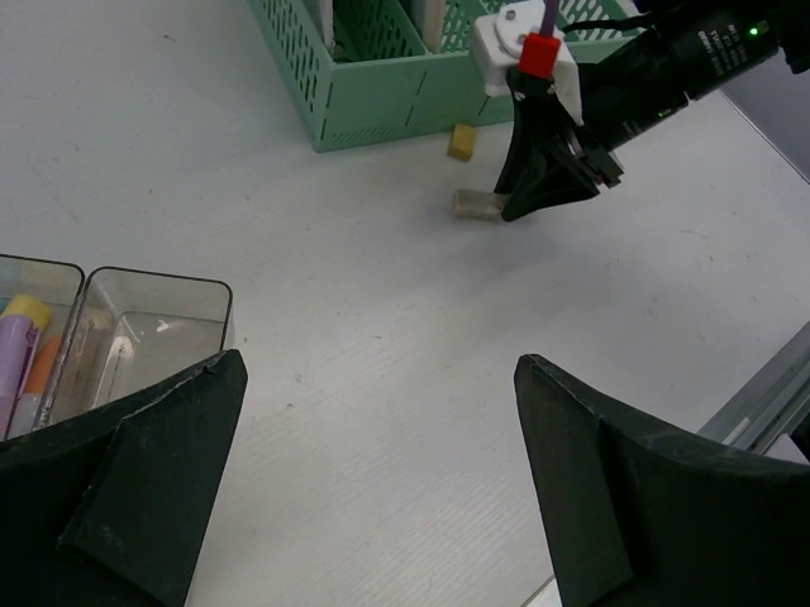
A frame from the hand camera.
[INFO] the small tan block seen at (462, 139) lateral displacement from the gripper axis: Right by 6.5 centimeters
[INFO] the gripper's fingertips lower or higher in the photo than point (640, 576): Higher
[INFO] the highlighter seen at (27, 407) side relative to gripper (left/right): Left
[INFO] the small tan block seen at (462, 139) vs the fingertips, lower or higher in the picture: Higher
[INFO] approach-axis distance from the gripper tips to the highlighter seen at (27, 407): 4.4 centimeters
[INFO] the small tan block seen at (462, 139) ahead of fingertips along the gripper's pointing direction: 33.0 centimeters
